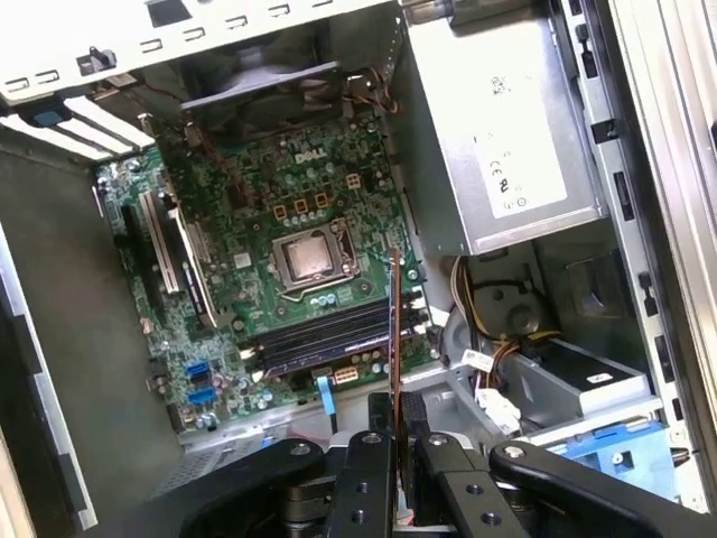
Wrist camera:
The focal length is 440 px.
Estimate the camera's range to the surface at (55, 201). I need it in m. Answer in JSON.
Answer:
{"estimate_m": 0.320}
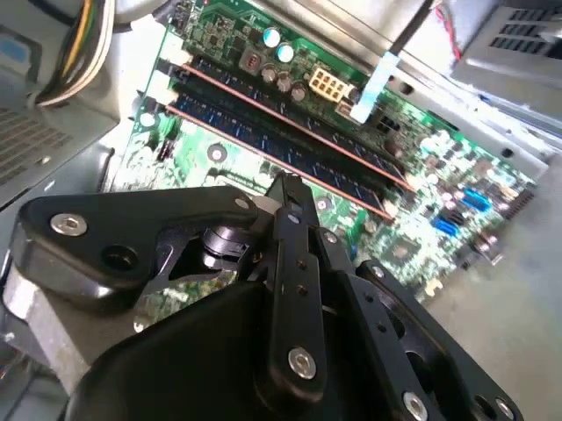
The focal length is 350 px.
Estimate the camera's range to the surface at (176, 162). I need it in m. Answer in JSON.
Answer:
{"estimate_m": 0.212}
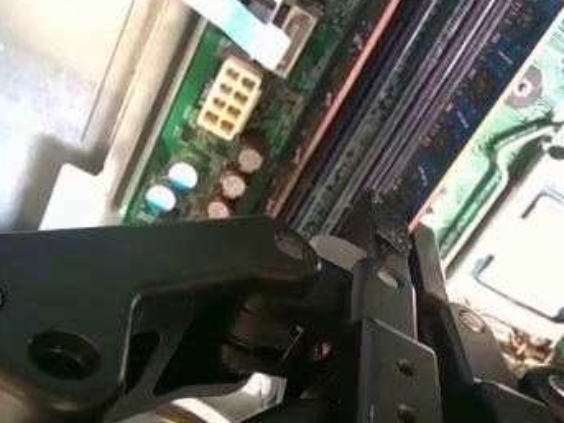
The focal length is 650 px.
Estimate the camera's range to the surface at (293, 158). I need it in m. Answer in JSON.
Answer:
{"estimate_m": 0.175}
